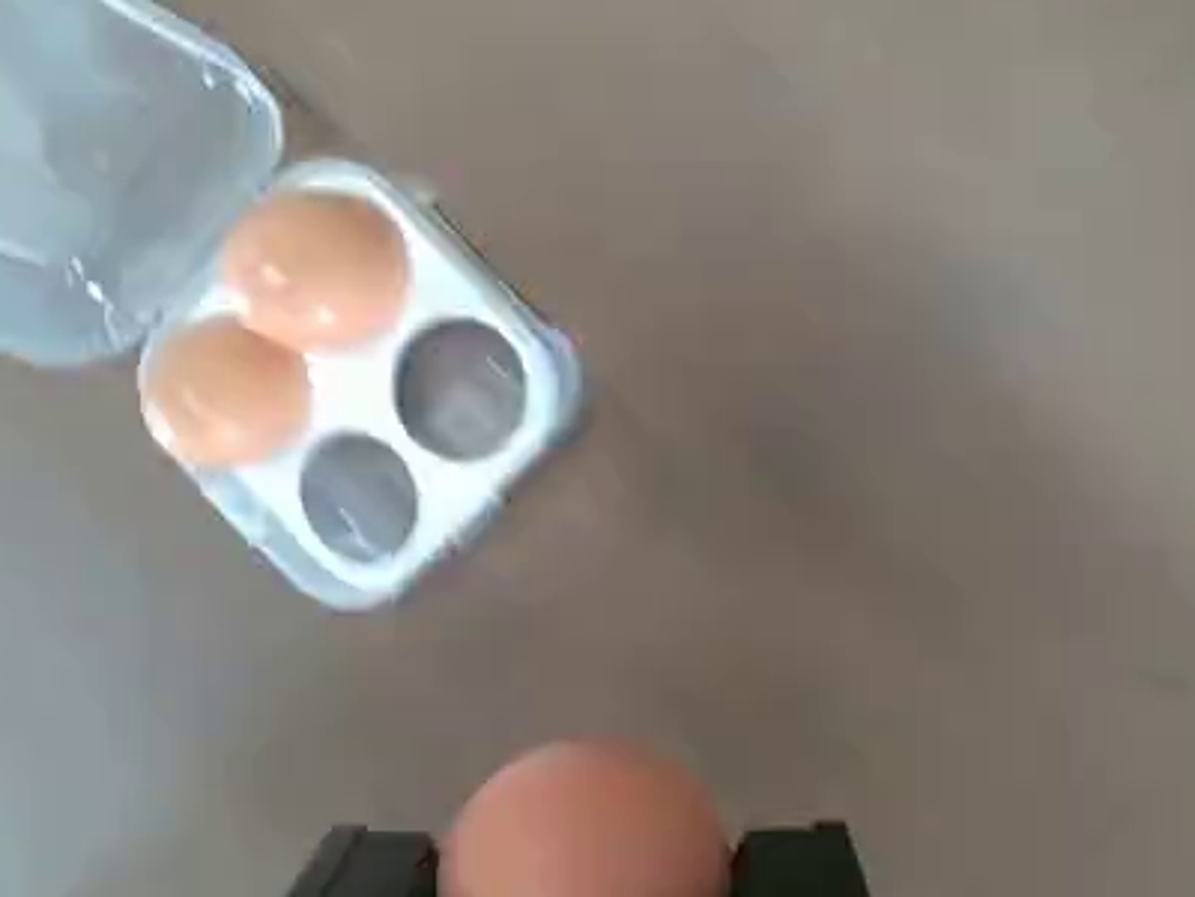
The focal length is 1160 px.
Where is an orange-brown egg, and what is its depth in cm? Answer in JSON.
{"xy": [225, 393], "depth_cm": 31.2}
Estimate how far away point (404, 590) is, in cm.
36.9
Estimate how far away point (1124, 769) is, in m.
0.34
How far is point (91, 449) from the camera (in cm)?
38.0
